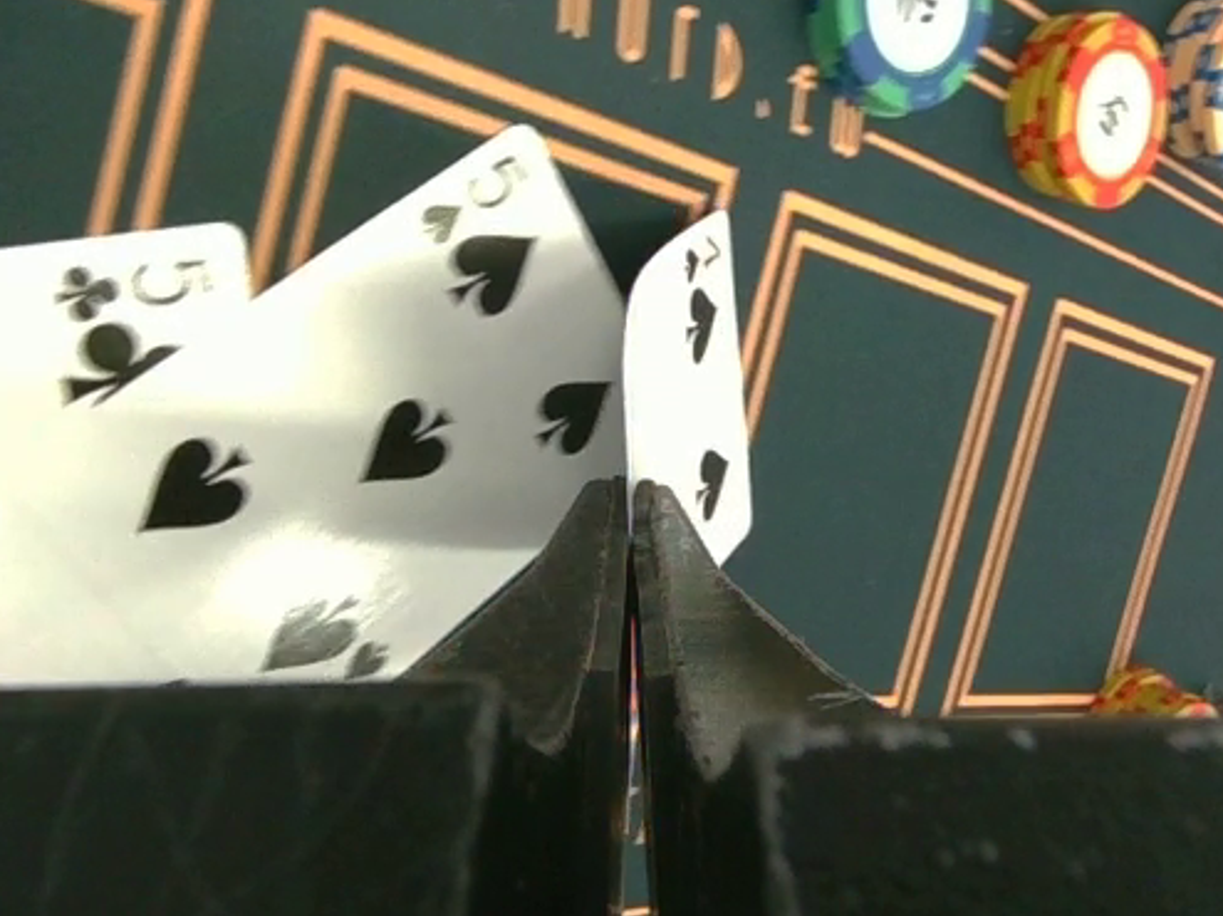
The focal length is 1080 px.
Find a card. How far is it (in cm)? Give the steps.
Pixel: (318, 486)
Endpoints: (125, 616), (615, 293)
Size in the image = sqrt((615 - 125)^2 + (616 - 293)^2) = 587 px
Real size ≈ 8.8 cm
Distance = focal length * real size / size in the image = 1080 * 8.8 / 587 = 16.2 cm
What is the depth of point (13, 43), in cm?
12.6
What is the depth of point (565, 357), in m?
0.18
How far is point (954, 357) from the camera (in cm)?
23.6
